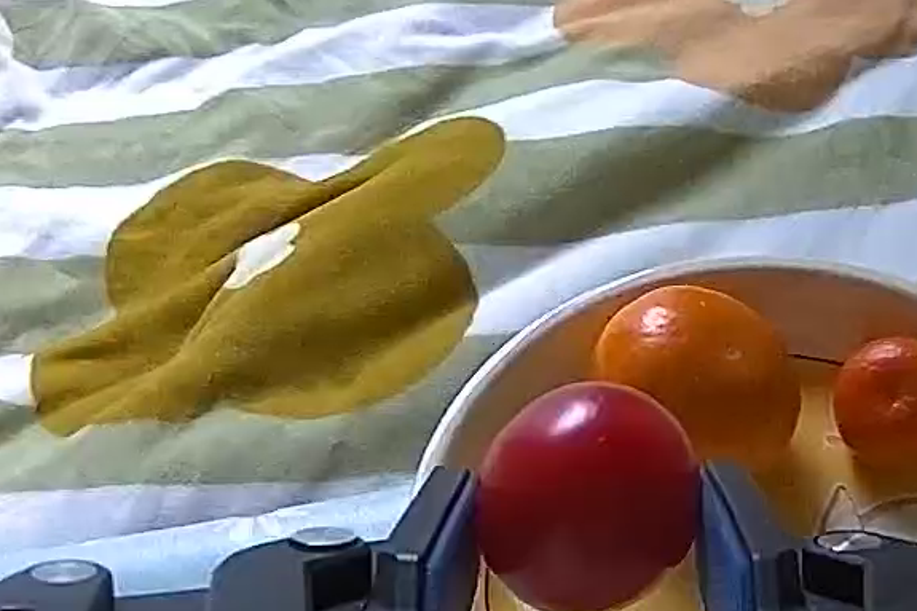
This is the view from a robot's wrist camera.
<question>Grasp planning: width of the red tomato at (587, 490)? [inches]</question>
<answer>roughly 1.1 in</answer>
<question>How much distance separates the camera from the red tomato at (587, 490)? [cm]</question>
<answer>About 13.8 cm.</answer>
